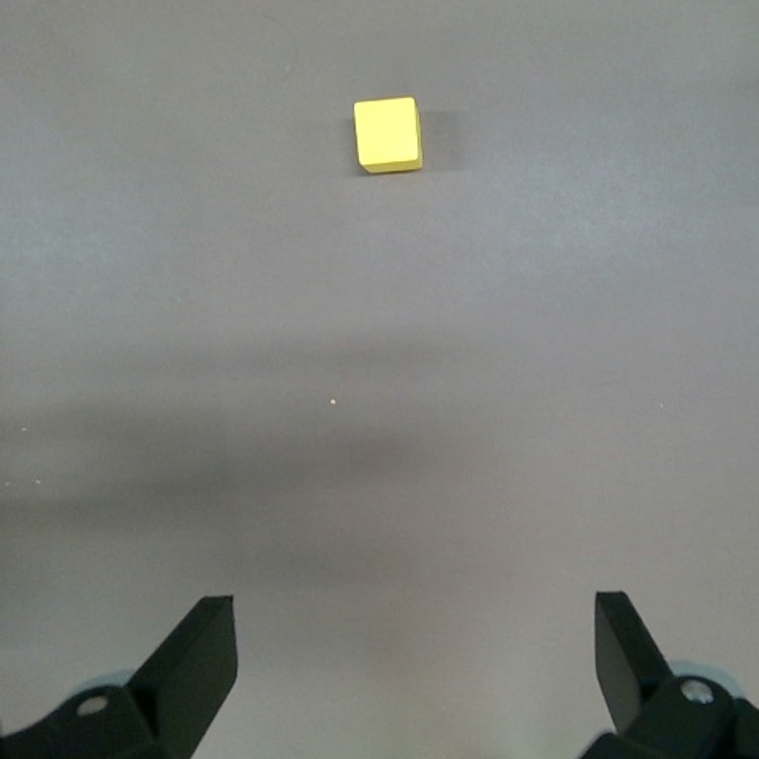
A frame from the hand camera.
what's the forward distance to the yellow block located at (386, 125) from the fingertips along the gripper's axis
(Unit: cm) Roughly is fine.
36cm
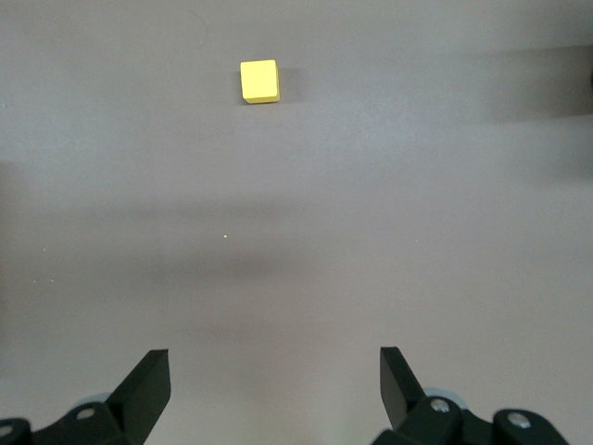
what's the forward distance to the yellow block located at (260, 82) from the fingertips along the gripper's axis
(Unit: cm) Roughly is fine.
37cm
